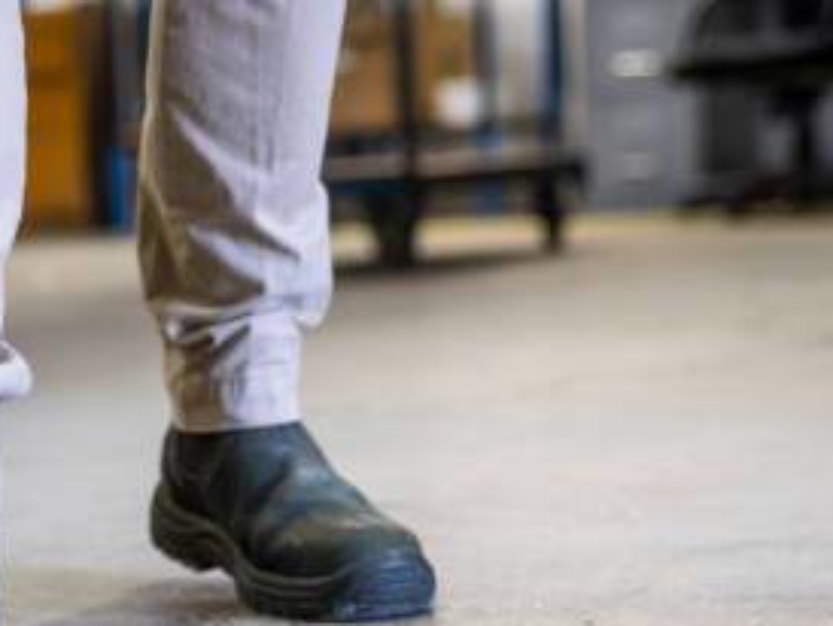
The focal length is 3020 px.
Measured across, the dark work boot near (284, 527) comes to 0.3 ft.
